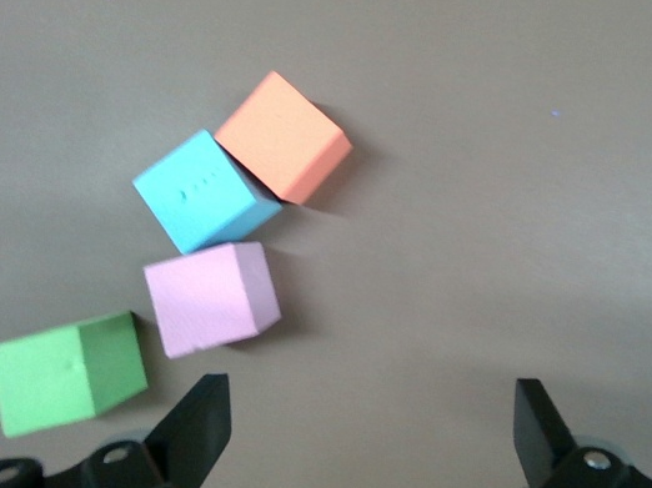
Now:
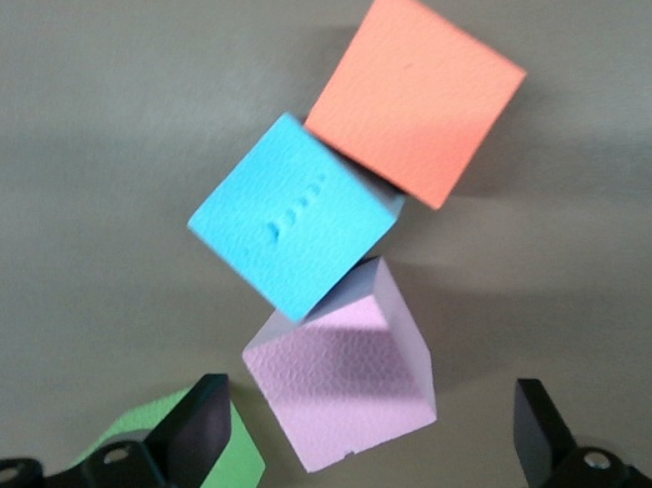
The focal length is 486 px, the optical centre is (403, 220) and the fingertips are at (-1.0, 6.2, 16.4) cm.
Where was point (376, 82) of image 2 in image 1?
[258, 122]
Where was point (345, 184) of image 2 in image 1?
[231, 175]
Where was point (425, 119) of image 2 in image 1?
[283, 146]
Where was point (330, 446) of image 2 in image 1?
[185, 339]
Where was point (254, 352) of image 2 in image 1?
[153, 270]
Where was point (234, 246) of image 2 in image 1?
[157, 200]
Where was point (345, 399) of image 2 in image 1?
[203, 311]
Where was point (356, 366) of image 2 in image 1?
[214, 289]
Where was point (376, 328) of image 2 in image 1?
[231, 265]
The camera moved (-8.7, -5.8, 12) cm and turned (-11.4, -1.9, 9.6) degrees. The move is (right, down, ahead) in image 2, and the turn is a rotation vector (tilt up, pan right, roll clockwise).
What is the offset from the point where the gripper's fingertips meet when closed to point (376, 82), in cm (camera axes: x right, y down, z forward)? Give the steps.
In image 1: (258, 122)
Lens distortion: small
Corrected for the turn = (258, 122) rotated by (11.4, 1.9, -9.6) degrees = (244, 44)
Parallax in x = 244 - 376 = -132 px
Pixels from centre = 244 - 403 = -159 px
Depth = (focal length × move right - pixels from centre × move ahead) / parallax = (486 × (-8.7) - (-159) × 12) / (-132) = (-4228.2 - (-1908)) / (-132) = -2320.2 / (-132) = 17.6 cm
Right of the camera = (x - centre x) × depth / focal length = (376 - 403) × 17.6 / 486 = -1.0 cm
Down from the camera = (y - centre y) × depth / focal length = (82 - 220) × 17.6 / 486 = -5.0 cm
Offset = (right, down, depth) - fingertips = (-1.0, -5.0, 17.6) - (-1.0, 6.2, 16.4) = (0.0, -11.2, 1.2) cm
Would the fingertips close on that exact spot? no
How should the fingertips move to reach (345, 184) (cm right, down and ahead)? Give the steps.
In image 1: (231, 175)
Lens distortion: small
Corrected for the turn = (231, 175) rotated by (11.4, 1.9, -9.6) degrees = (230, 105)
Parallax in x = 230 - 345 = -115 px
Pixels from centre = 230 - 403 = -173 px
Depth = (focal length × move right - pixels from centre × move ahead) / parallax = (486 × (-8.7) - (-173) × 12) / (-115) = (-4228.2 - (-2076)) / (-115) = -2152.2 / (-115) = 18.7 cm
Right of the camera = (x - centre x) × depth / focal length = (345 - 403) × 18.7 / 486 = -2.2 cm
Down from the camera = (y - centre y) × depth / focal length = (184 - 220) × 18.7 / 486 = -1.4 cm
Offset = (right, down, depth) - fingertips = (-2.2, -1.4, 18.7) - (-1.0, 6.2, 16.4) = (-1.2, -7.6, 2.3) cm
Would the fingertips close on that exact spot? no
